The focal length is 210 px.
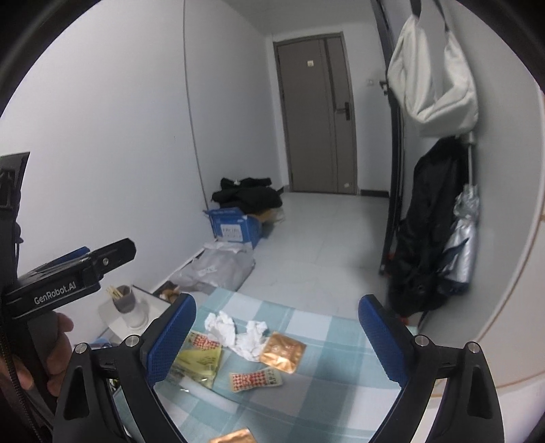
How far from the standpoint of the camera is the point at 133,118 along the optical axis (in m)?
0.71

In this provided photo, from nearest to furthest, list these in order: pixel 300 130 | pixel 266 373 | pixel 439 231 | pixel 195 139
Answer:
pixel 266 373 < pixel 439 231 < pixel 195 139 < pixel 300 130

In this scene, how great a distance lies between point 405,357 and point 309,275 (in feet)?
3.44

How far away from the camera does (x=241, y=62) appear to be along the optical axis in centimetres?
138.2

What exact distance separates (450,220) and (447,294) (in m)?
0.15

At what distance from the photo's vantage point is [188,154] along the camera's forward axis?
3.603ft

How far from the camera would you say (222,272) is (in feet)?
3.25

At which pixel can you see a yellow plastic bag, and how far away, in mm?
(198,365), 266 mm

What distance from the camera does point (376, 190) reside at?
6.799ft

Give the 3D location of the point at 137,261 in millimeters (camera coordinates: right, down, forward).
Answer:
(-681, 129, 859)

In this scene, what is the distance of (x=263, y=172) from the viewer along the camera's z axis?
1.99m

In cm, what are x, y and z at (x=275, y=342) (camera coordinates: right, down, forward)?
(-0.2, 17.3, 30.7)

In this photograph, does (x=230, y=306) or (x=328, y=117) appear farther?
(x=328, y=117)

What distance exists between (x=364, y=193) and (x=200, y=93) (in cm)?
187.1

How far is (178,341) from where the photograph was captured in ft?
0.26

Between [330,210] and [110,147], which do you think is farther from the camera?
[330,210]

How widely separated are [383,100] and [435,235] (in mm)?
2044

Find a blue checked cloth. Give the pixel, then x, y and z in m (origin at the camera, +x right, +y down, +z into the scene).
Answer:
[341,344], at (0.105, 0.177, 0.296)

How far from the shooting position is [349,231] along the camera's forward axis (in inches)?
57.71

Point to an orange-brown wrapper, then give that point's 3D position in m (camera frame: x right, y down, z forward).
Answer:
(283,351), at (0.010, 0.182, 0.294)
